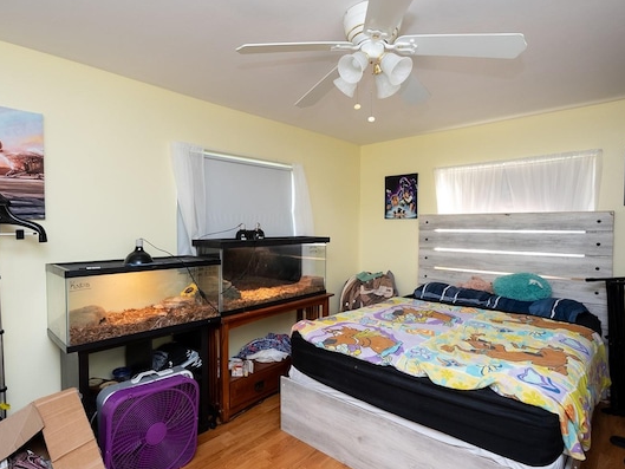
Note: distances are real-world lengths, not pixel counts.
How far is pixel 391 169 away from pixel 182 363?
3111 millimetres

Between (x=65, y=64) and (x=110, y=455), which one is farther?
(x=65, y=64)

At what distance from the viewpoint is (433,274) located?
13.0 feet

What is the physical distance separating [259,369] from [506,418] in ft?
5.90

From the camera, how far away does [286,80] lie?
2.55 m

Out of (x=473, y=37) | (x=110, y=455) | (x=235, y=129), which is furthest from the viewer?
(x=235, y=129)

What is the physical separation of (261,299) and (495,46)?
86.9 inches

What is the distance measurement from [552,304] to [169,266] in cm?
300

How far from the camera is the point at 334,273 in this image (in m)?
4.28

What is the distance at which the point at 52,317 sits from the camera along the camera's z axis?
82.2 inches

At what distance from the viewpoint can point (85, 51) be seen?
212 centimetres

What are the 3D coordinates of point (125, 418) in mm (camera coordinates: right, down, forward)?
(-997, 984, 1869)

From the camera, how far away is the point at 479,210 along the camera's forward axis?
3.73 metres

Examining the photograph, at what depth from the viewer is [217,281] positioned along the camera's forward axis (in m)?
2.59

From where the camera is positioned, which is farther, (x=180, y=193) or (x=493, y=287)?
(x=493, y=287)

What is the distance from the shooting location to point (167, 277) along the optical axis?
2.34 metres

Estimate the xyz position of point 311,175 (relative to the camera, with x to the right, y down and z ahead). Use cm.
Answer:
(-2, -64, 395)

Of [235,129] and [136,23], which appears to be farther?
[235,129]

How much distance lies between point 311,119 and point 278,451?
9.08 feet

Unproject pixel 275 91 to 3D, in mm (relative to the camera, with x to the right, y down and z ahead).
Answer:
(-282, -1079, 2756)

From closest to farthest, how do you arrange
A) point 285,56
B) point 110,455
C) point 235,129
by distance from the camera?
point 110,455, point 285,56, point 235,129

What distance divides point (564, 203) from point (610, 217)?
0.34 meters

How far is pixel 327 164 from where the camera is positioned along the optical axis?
4.14 meters
